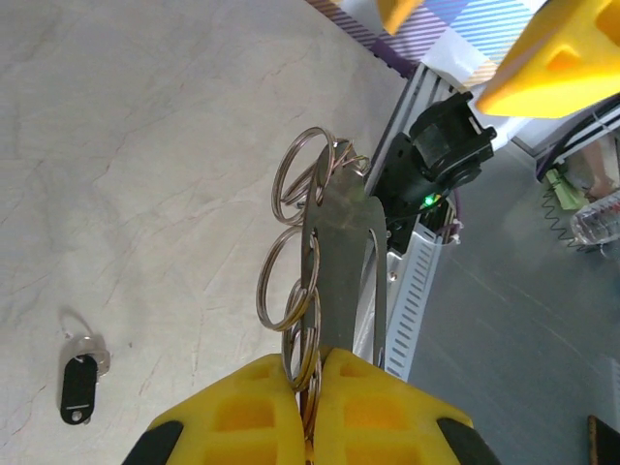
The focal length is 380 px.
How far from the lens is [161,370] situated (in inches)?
12.32

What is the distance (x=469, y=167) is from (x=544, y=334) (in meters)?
0.29

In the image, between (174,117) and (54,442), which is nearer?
(54,442)

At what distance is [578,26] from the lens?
0.281ft

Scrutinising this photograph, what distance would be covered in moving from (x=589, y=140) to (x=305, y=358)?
0.79 meters

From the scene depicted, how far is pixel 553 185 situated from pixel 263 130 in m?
0.56

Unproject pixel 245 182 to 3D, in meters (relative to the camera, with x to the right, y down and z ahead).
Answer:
(-0.066, -0.057, 0.425)

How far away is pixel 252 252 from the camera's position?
15.48 inches

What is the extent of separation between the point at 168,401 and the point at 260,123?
322mm

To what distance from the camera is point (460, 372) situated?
1.449 feet

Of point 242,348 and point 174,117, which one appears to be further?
point 174,117

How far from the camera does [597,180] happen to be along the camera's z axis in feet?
2.33

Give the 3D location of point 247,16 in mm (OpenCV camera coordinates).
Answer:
(-82, -313, 545)

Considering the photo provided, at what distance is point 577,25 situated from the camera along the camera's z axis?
0.09 metres

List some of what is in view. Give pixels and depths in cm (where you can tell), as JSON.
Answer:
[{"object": "key", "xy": [77, 376], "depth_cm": 28.4}, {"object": "keyring", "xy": [339, 242]}, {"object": "table", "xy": [144, 145], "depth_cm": 39.1}]

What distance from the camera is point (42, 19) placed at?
1.314ft

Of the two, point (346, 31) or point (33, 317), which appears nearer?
point (33, 317)

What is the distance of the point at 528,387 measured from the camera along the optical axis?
47.4 centimetres
